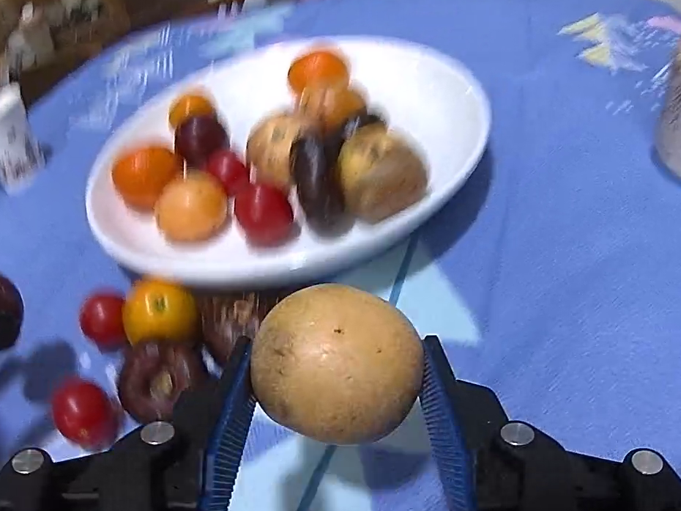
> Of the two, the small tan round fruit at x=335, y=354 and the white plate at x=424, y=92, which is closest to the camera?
the small tan round fruit
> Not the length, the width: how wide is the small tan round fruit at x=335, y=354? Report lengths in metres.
~0.042 metres
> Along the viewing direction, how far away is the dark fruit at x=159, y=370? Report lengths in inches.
~6.5 inches
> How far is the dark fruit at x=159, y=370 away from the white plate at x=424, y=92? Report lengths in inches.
~9.5 inches
